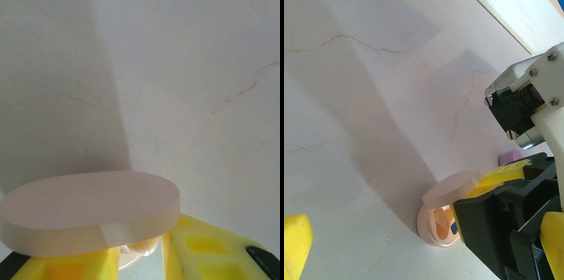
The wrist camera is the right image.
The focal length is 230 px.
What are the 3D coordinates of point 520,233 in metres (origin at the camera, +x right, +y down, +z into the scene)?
(0.041, 0.040, 0.098)

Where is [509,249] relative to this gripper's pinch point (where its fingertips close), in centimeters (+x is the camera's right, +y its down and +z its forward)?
(5.0, 3.0, 4.1)

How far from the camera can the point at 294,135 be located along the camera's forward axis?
144mm

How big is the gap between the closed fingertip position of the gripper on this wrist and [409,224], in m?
0.10

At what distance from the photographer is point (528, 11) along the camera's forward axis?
61.1 centimetres

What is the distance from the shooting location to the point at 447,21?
373mm

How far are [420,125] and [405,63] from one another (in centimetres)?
7.4

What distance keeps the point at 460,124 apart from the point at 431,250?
15.6cm

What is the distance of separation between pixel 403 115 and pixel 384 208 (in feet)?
0.30

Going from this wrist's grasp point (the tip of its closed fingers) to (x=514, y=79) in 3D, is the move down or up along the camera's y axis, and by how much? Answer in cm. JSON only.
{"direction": "up", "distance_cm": 6.2}

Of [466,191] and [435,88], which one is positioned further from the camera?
[435,88]

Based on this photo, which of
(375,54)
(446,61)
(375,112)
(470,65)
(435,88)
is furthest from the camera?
(470,65)

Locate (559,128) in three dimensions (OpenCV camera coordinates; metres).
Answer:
(0.057, -0.005, 0.097)

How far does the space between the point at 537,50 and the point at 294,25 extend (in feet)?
2.62

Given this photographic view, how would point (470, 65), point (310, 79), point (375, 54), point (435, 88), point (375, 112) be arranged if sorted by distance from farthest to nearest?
point (470, 65) → point (435, 88) → point (375, 54) → point (375, 112) → point (310, 79)

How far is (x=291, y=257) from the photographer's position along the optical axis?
0.08 metres

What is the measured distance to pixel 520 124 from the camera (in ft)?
0.35

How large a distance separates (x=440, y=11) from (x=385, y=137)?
271 mm

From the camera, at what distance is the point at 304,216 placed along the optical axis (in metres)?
0.09

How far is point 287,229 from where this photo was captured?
7.9 cm

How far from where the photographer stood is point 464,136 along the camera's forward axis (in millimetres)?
290

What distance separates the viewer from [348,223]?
0.494ft

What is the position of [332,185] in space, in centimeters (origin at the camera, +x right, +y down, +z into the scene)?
(-6.1, 3.0, 15.1)

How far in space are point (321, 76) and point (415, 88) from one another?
10.4 cm

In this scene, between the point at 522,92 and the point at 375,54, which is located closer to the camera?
the point at 522,92

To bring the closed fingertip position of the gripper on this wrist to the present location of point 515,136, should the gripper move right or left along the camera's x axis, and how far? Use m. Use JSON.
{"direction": "right", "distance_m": 0.044}
